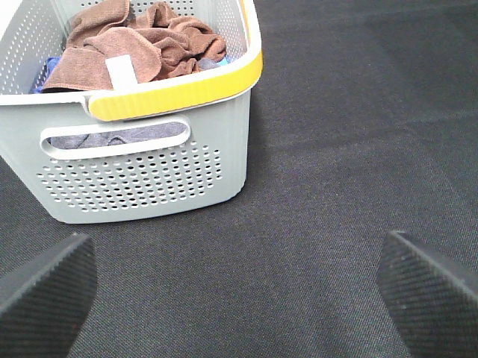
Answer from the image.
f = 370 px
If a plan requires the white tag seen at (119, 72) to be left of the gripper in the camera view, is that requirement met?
yes
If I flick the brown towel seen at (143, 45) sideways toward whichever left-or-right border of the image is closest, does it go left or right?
left
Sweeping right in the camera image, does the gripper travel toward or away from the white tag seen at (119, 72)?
away from
